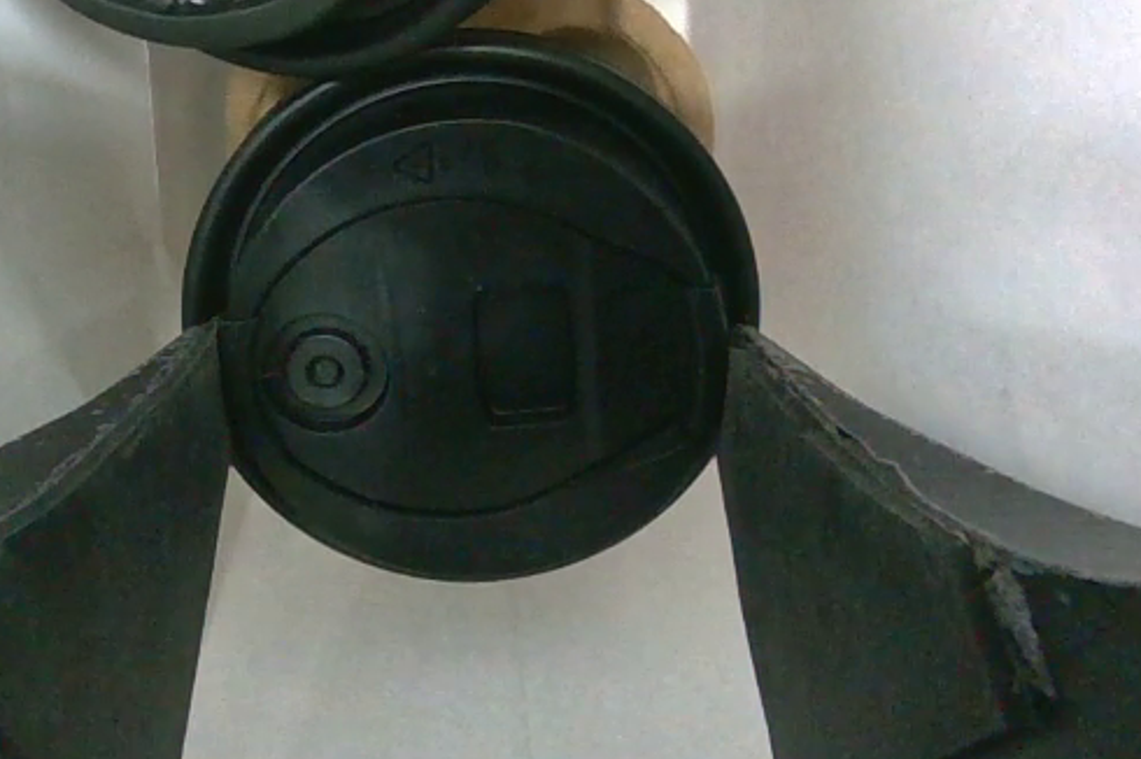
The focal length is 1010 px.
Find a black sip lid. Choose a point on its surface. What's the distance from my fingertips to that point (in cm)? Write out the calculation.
Where the fingertips would meet: pixel (475, 347), depth ~ 15.0 cm
Black sip lid: pixel (473, 275), depth ~ 13.9 cm
Ahead = object depth - fingertip depth = 13.9 - 15.0 = -1.1 cm
Right of the fingertips ~ 0.0 cm
Down from the fingertips ~ -1.1 cm
Straight-line distance = sqrt(ahead**2 + right**2 + down**2) = sqrt((-1.1)**2 + 0.0**2 + (-1.1)**2) = 1.6 cm
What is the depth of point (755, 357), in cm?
12.9
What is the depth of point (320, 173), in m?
0.14
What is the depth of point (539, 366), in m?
0.14
